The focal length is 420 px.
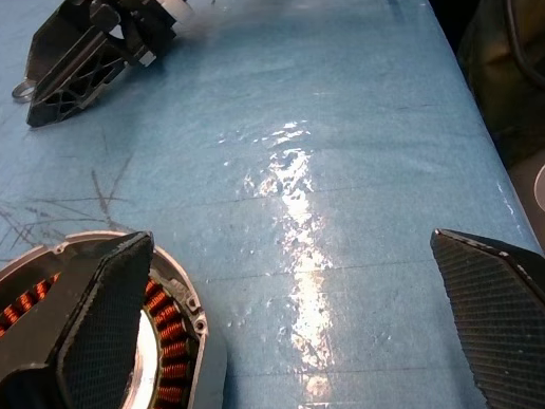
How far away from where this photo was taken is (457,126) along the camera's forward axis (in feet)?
0.63

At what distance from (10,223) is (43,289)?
0.08 meters

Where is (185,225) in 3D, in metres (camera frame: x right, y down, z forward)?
(-0.038, 0.009, 0.182)

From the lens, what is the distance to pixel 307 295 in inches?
6.03

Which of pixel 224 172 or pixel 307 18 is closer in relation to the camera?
pixel 224 172

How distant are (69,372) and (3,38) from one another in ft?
1.22

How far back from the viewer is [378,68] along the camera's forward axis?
225mm

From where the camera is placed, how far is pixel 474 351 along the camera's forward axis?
8.8 cm

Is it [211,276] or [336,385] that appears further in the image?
[211,276]

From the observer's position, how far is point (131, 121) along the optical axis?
0.23 metres

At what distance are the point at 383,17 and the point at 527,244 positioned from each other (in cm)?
16.5

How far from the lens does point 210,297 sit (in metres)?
0.16

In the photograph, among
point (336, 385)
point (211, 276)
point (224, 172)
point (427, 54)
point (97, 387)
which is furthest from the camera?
point (427, 54)

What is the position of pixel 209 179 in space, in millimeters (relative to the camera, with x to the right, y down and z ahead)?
(-30, -12, 197)

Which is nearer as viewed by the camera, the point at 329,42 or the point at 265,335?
the point at 265,335

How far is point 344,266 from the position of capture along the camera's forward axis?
15.8 cm

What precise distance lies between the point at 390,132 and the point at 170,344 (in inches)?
5.32

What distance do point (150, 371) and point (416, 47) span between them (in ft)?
0.69

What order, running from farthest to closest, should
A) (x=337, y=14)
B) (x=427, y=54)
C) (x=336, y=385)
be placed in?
(x=337, y=14)
(x=427, y=54)
(x=336, y=385)

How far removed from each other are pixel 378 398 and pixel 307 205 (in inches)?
3.13

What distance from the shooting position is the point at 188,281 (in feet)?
0.41

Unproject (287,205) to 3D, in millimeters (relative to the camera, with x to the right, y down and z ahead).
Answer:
(6, 1, 180)

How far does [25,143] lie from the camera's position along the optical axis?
0.778 ft
